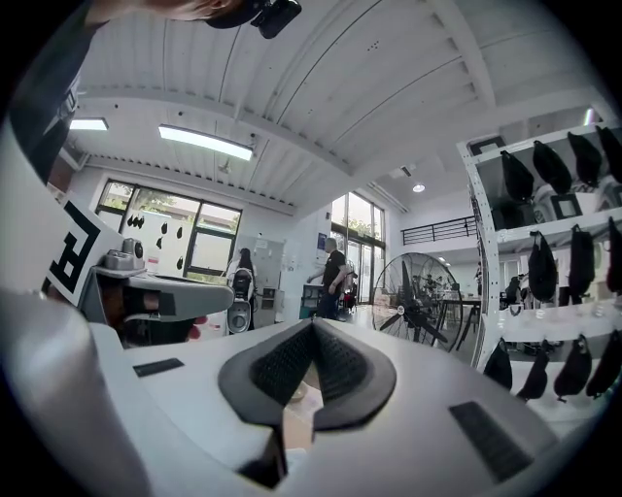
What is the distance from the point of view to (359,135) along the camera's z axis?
1.52m

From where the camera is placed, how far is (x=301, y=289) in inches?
120.20

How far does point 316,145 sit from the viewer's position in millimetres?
1748

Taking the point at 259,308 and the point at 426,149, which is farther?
the point at 259,308

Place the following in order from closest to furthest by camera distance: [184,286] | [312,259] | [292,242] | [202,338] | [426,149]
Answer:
[184,286], [426,149], [202,338], [292,242], [312,259]

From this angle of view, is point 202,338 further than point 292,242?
No

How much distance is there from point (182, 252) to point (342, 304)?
13.477 ft

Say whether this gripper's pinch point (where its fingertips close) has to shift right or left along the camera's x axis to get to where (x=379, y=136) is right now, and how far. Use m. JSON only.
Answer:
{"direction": "right", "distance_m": 0.823}

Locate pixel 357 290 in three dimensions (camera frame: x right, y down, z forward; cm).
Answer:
(141.0, 143.2, 452.9)

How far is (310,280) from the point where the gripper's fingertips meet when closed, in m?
3.58

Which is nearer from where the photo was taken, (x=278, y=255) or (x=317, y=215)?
(x=278, y=255)

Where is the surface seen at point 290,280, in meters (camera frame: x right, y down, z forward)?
(-0.482, 0.691, 2.951)

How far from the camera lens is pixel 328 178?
8.020 ft

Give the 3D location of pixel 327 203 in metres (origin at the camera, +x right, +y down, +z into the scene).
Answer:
(0.261, -0.837, 2.763)

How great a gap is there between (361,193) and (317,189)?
134.50 inches

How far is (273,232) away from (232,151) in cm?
208.7

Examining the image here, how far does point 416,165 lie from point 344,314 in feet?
16.88

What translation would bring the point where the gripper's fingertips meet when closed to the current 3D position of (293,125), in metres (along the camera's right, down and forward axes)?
(-0.230, -1.520, 1.366)

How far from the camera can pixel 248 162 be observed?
215.4 cm

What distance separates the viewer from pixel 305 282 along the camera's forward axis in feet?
11.50

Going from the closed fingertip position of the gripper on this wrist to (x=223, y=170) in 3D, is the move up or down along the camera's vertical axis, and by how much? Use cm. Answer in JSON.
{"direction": "up", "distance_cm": 114.3}

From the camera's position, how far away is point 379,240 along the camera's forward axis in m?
6.02

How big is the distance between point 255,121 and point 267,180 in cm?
137.0

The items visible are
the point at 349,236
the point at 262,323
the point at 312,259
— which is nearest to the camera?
the point at 262,323

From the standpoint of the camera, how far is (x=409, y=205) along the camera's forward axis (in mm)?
6001

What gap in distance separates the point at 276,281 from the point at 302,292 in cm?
64.7

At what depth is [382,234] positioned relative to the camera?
6.19m
